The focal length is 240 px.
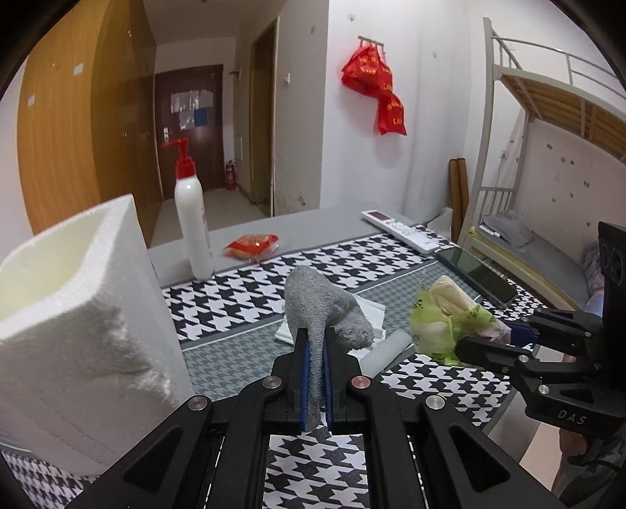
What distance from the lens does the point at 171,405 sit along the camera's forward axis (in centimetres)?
10.4

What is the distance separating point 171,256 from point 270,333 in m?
0.261

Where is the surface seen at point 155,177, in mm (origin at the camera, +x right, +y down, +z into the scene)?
(-2198, -1314, 2611)

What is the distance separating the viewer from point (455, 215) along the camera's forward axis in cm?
197.6

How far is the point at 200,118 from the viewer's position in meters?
2.699

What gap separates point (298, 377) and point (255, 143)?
278.8 cm

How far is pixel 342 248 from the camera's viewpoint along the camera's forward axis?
16.38 inches

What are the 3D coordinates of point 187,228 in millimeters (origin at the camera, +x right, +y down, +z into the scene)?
(-166, -57, 278)

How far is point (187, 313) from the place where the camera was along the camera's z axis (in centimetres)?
27.2

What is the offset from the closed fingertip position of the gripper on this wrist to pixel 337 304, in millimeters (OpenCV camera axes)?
(13, -16, 6)

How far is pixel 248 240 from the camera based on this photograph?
1.246ft

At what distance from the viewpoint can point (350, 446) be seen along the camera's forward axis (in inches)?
6.14

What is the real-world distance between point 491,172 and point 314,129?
1.672 metres

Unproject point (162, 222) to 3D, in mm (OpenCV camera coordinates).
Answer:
(-1806, -592, 2394)

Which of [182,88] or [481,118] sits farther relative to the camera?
[182,88]

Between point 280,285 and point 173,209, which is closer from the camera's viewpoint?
point 280,285

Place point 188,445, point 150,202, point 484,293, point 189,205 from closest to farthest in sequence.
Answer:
1. point 188,445
2. point 189,205
3. point 484,293
4. point 150,202

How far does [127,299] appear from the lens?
94 millimetres

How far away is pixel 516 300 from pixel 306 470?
1.329 ft

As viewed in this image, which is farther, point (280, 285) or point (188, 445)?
point (280, 285)

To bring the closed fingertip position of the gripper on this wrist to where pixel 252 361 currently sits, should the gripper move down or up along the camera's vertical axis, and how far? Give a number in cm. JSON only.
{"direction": "down", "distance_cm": 5.4}

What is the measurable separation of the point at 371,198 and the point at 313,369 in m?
1.638

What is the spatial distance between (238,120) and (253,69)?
0.904 m

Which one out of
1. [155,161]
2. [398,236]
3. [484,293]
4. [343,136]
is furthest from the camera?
[155,161]

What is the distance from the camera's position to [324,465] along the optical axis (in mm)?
142

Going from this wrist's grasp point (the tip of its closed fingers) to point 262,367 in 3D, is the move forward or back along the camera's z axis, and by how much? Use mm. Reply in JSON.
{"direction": "forward", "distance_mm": 88}

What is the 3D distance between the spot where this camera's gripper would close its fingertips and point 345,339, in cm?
1.9
